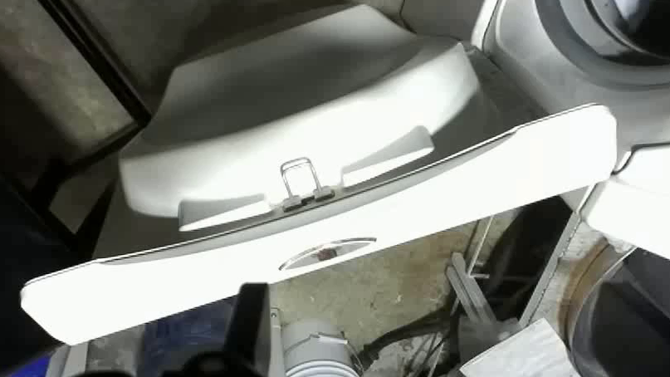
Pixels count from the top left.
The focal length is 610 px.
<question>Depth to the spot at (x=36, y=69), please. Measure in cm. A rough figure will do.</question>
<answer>around 124cm</answer>
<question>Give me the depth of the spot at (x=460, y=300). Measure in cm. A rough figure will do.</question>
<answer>around 157cm</answer>
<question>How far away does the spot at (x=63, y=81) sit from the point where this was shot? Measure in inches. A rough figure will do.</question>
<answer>around 50in</answer>
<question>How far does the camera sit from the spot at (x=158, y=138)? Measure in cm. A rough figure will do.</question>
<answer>around 66cm</answer>
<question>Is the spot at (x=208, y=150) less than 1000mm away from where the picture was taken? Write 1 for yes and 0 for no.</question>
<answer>1</answer>
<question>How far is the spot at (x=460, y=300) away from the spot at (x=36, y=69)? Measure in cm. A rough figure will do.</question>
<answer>around 112cm</answer>
